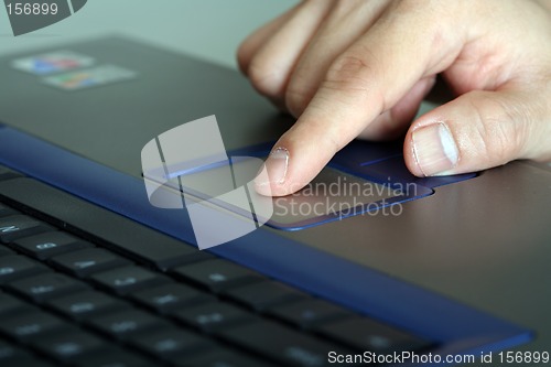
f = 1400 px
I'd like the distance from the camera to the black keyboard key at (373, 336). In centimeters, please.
Looks like 24.3 centimeters.
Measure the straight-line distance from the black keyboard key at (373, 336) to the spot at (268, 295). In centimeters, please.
approx 2.3 centimeters
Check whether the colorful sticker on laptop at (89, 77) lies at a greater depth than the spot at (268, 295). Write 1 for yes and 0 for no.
1
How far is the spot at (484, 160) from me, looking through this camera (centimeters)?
The camera is 32.9 centimeters from the spot at (484, 160).
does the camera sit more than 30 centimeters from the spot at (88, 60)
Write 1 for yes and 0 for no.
1
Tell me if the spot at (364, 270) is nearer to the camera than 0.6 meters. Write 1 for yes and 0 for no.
1
